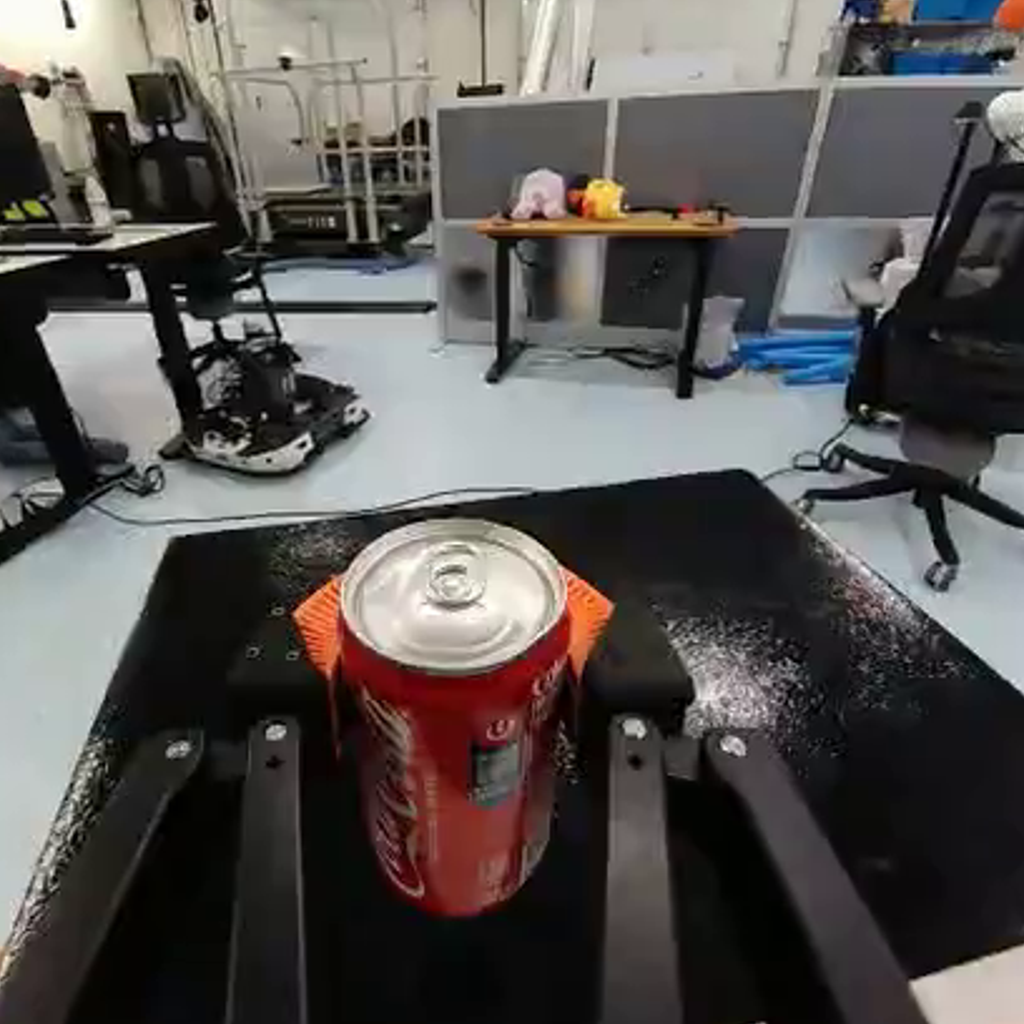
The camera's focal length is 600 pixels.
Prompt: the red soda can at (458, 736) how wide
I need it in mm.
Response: 46

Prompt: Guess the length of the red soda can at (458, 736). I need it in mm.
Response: 115

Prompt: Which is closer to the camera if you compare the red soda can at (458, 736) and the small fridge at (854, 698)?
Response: red soda can

